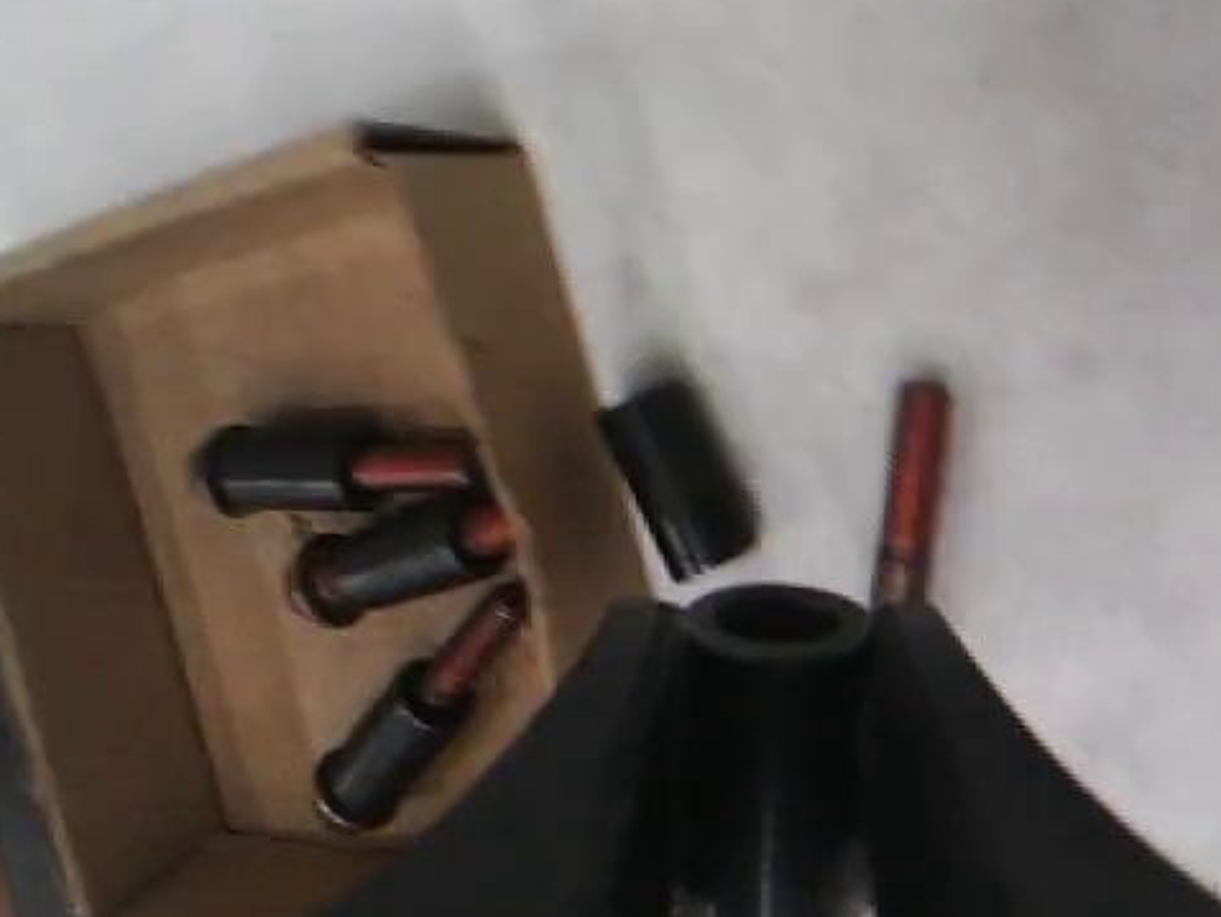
Operator: What size is the loose sleeve near <680, 478> along its longest edge?
Robot: 3.4 centimetres
Operator: Need depth of the box near <223, 348> from the camera.
Robot: 29.0 centimetres
Operator: Edge to edge, how wide is the loose sleeve near <680, 478>?
Robot: 1.9 centimetres
Operator: What is the distance between the camera and the black sleeve near <767, 823>?
Robot: 10.8 centimetres
